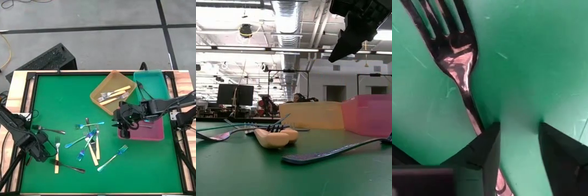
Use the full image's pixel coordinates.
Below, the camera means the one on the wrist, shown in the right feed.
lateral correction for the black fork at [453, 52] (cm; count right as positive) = -3.5
